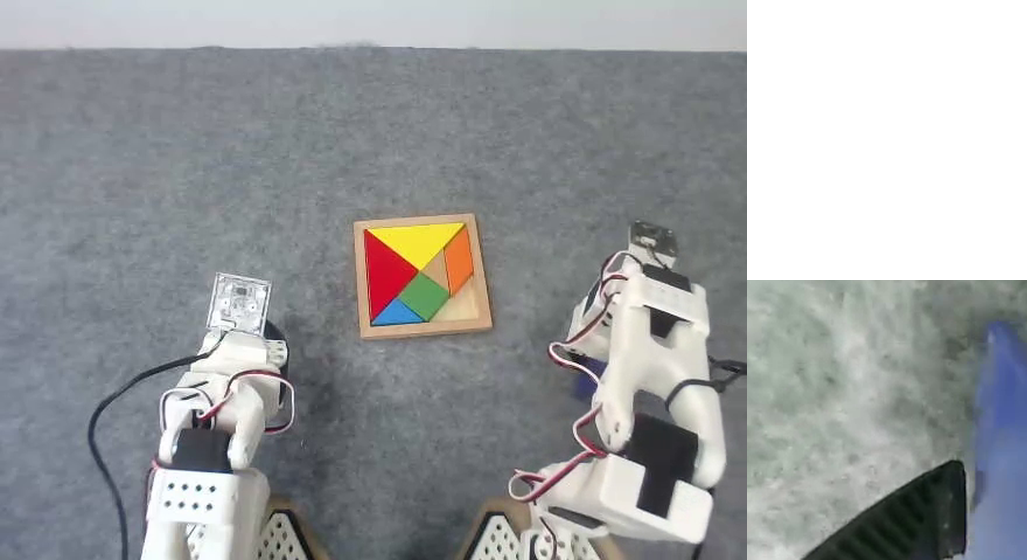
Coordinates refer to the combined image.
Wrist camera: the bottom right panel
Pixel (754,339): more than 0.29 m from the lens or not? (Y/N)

N

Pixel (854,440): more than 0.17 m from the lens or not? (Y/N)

N

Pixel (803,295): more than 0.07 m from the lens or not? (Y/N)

Y

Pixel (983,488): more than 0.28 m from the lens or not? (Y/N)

N

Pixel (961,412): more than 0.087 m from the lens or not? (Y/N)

Y

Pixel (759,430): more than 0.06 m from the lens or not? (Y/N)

Y

